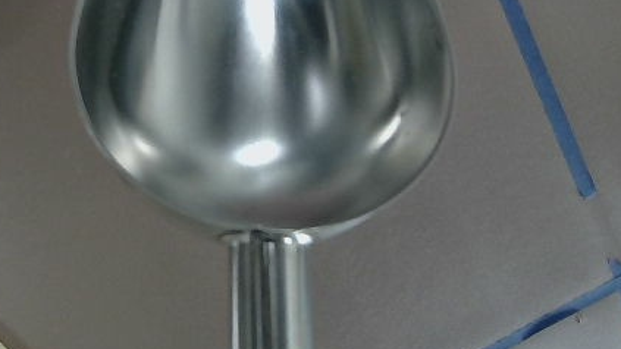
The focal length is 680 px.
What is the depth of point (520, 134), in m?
0.405
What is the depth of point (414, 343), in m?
0.444
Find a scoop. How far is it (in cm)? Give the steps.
Position in the image: (263, 60)
Opposite edges: (88, 124), (437, 146)
Size in pixels = sqrt((437 - 88)**2 + (146 - 124)**2) = 350 px
Physical size ~ 7.1 cm
Distance = focal length * physical size / size in pixels = 680 * 7.1 / 350 = 13.8 cm
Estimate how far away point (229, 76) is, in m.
0.126
